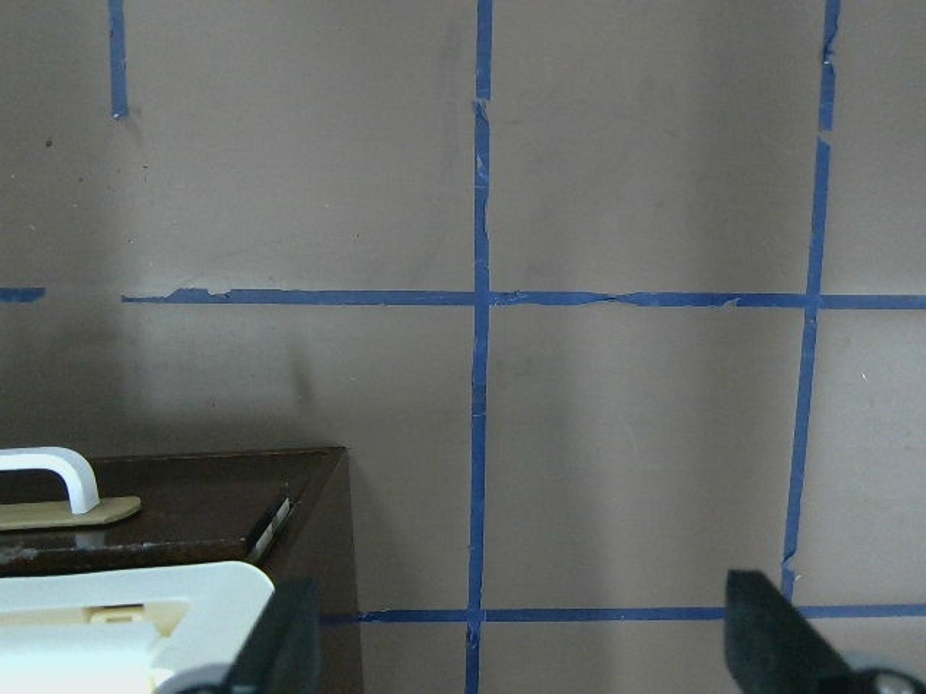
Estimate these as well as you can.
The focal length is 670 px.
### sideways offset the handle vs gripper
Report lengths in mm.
Roughly 231 mm to the left.

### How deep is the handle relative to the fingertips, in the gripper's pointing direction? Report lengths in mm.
200 mm or so.

